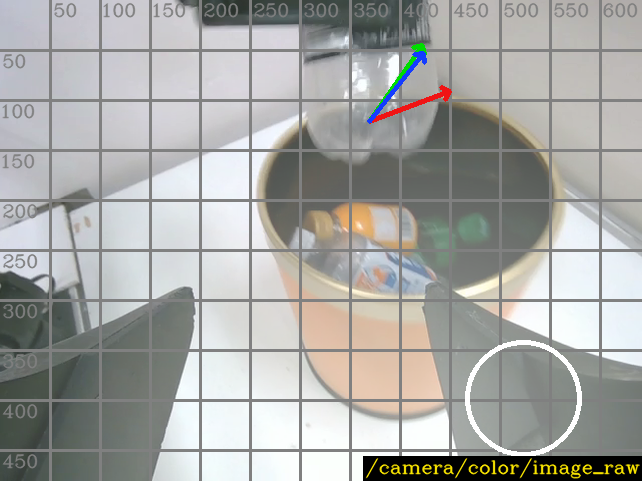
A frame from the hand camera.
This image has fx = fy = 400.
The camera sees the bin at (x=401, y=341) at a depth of 27.7 centimetres.
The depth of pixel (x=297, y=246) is 34.4 centimetres.
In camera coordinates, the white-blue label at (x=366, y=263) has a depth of 33.2 centimetres.
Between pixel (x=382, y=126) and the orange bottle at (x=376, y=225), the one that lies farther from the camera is the orange bottle at (x=376, y=225).
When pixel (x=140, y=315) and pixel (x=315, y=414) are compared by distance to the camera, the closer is pixel (x=140, y=315).
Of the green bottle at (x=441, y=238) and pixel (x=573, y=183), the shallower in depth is the green bottle at (x=441, y=238).
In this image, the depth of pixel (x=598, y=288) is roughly 50.5 centimetres.
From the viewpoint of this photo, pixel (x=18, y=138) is 62.2 centimetres away.
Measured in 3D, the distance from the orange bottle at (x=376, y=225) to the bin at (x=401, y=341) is 15.4 centimetres.
